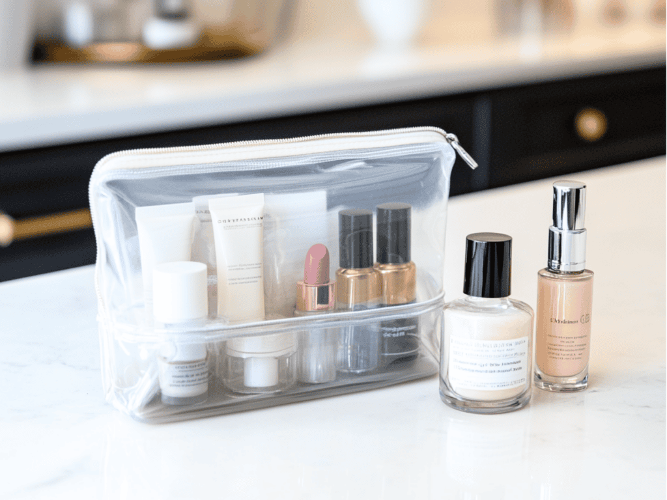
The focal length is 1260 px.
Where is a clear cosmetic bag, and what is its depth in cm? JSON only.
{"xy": [268, 271], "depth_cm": 65.7}
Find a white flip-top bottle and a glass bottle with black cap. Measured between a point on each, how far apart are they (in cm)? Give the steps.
White flip-top bottle: at (181, 318), depth ~ 63.0 cm
Glass bottle with black cap: at (487, 334), depth ~ 63.6 cm
Offset in the image plane ~ 15.4 cm
Depth offset = 63.6 - 63.0 = 0.6 cm
Straight-line distance = sqrt(offset in the image plane**2 + depth offset**2) = sqrt(15.4**2 + 0.6**2) = 15.4 cm
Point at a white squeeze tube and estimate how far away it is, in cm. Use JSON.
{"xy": [245, 289], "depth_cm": 64.7}
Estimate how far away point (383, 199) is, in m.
0.68
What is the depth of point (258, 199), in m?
0.65
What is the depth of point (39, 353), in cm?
73.2
